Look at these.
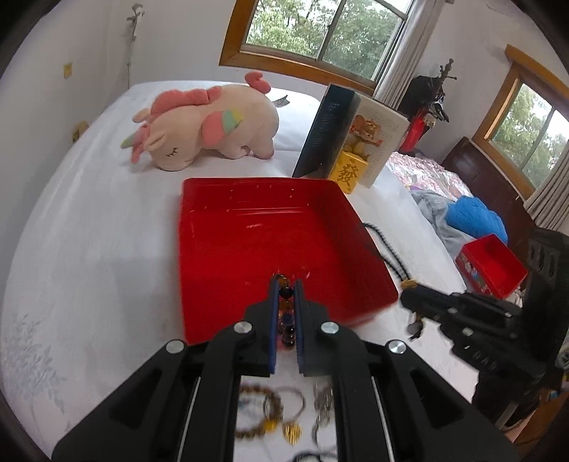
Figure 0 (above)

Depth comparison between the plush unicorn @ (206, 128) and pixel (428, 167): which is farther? pixel (428, 167)
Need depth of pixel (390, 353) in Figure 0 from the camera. 0.062 meters
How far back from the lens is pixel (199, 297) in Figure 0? 0.247 meters
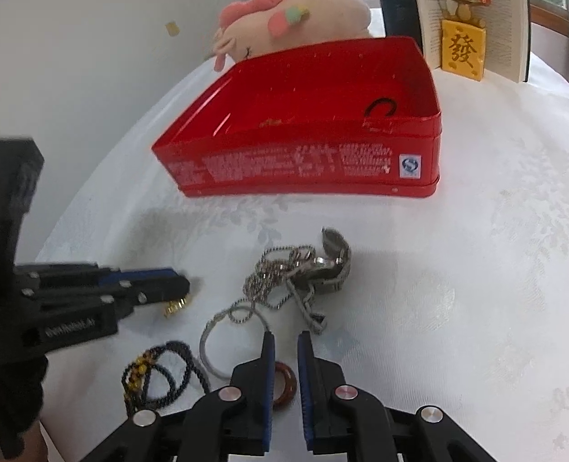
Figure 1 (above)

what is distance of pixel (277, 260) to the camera 0.196 meters
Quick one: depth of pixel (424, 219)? 0.179 meters
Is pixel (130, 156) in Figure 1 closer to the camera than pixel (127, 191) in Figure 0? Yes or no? no
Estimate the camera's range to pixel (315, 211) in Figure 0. 0.401 meters
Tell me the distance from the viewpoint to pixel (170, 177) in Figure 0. 0.363 meters
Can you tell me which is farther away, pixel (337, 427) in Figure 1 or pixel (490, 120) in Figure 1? pixel (490, 120) in Figure 1
